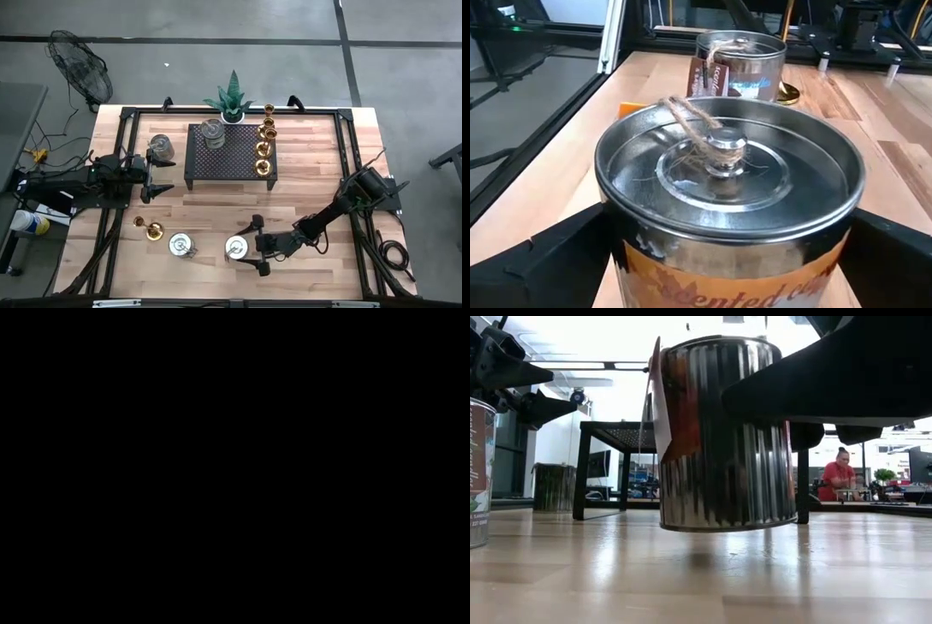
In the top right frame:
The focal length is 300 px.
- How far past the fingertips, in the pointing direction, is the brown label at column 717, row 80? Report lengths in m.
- 0.137 m
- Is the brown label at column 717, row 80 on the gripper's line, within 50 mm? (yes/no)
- yes
